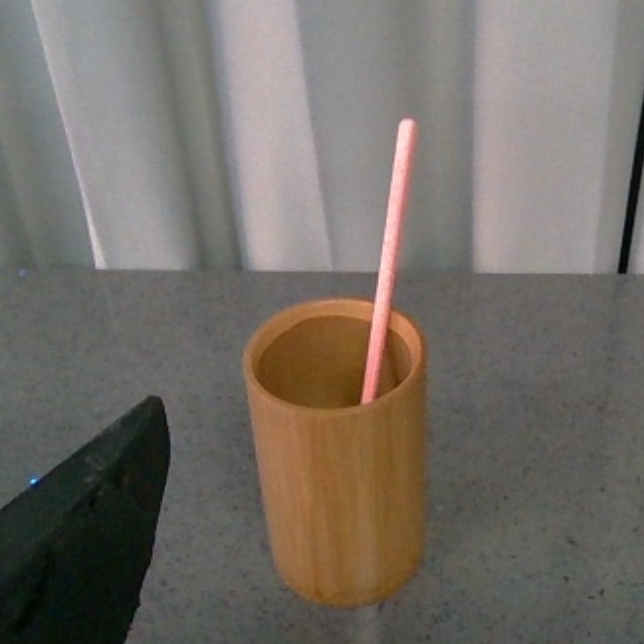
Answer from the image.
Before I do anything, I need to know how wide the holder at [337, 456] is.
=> 0.075 meters
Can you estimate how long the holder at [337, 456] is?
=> 0.147 meters
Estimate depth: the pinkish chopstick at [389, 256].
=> 0.367 meters
